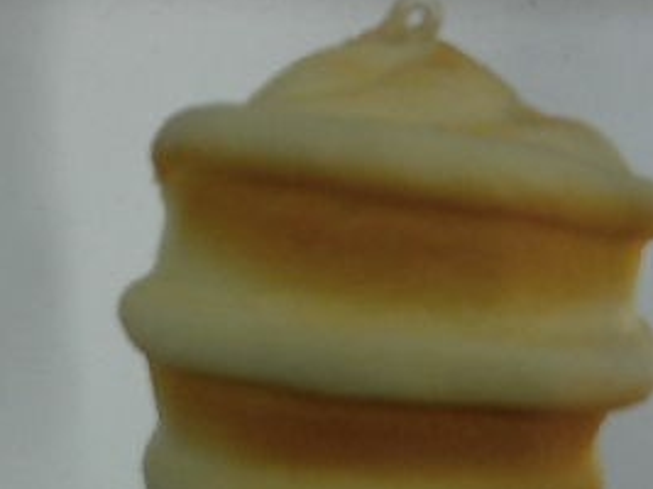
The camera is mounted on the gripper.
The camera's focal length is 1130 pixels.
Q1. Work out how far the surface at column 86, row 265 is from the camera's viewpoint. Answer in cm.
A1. 24.1

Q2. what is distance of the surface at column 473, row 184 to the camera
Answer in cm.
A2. 10.9

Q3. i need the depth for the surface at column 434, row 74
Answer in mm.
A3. 117

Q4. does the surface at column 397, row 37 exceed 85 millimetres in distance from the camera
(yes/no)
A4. yes

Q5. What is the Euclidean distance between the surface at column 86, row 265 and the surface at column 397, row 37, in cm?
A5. 13.3

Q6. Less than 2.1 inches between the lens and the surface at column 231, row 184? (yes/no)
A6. no

